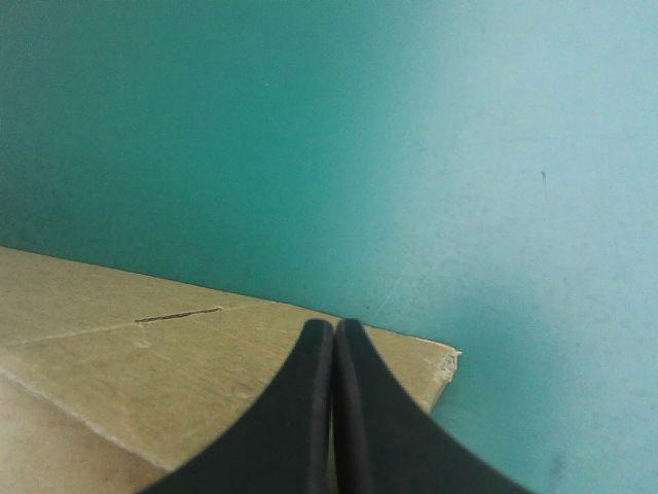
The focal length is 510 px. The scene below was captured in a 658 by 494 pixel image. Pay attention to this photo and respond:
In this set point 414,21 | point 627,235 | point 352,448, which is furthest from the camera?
point 414,21

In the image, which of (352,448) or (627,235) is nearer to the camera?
(352,448)

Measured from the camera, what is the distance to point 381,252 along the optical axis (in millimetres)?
288

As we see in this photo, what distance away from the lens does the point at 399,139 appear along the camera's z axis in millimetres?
294

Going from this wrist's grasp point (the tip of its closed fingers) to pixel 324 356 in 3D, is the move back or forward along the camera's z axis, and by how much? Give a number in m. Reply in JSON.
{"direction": "back", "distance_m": 0.024}

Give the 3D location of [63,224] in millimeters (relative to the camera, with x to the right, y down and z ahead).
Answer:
(-184, 1, 356)

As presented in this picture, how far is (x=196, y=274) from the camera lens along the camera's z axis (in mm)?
320

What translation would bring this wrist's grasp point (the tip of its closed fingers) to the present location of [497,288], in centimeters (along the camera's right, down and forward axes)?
(8.8, 0.2, 14.6)

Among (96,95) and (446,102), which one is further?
(96,95)

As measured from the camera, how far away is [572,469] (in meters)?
0.248

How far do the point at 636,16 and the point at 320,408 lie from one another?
0.920ft

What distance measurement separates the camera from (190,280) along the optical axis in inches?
12.63

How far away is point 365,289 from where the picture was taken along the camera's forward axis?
28.8cm

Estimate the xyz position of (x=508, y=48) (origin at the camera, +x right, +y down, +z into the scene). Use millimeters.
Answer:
(100, -97, 284)

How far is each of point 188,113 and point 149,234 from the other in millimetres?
84

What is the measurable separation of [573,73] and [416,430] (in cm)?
25.4

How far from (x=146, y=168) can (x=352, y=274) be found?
15.9 cm

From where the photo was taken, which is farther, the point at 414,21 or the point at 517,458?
the point at 414,21

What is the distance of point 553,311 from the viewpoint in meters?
0.259

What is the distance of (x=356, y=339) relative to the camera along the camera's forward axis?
107 mm

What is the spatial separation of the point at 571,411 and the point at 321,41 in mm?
248

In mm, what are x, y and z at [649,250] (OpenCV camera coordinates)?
(157, 13, 251)

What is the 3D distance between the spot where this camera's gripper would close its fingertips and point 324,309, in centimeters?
17.2

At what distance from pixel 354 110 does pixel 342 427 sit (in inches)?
9.32

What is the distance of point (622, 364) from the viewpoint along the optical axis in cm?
24.8

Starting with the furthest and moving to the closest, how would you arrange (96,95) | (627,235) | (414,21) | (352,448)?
1. (96,95)
2. (414,21)
3. (627,235)
4. (352,448)

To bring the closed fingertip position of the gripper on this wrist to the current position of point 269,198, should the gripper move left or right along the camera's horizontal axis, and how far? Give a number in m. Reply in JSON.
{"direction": "left", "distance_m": 0.037}
